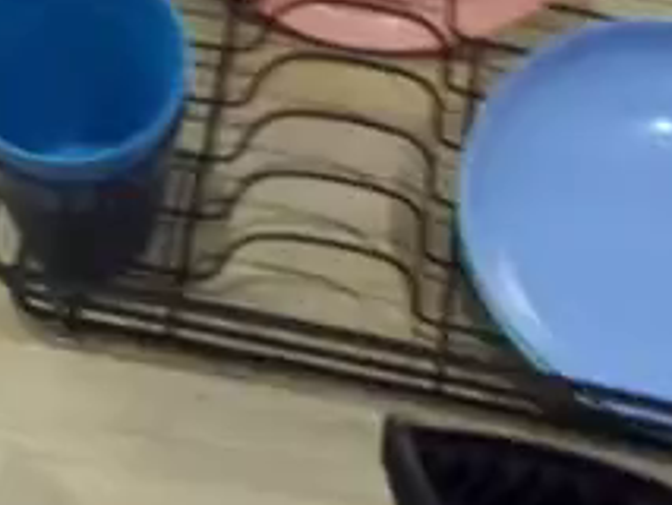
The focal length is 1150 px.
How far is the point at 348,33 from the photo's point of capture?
0.533 metres

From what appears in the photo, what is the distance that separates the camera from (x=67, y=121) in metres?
0.443

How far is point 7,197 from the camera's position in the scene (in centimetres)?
38.1

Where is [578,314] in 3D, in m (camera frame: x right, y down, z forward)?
(0.094, 0.026, 0.489)

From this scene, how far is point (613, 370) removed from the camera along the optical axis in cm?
47.9

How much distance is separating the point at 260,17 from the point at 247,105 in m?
0.046

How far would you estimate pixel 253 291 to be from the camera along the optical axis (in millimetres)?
490

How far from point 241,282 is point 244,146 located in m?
0.063

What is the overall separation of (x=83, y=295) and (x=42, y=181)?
12.8 centimetres

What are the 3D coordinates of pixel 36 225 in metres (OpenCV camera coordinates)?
(-0.104, -0.010, 0.392)

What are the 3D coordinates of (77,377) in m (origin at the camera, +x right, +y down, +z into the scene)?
(-0.105, 0.051, 0.460)

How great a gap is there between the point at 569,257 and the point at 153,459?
189 mm

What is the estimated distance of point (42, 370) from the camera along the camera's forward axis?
0.459 m

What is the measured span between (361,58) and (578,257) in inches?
5.21

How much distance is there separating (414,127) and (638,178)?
0.310 ft

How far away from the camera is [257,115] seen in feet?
1.710

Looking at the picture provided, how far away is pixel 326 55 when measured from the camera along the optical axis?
0.539m

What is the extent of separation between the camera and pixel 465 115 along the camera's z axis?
53.9 cm
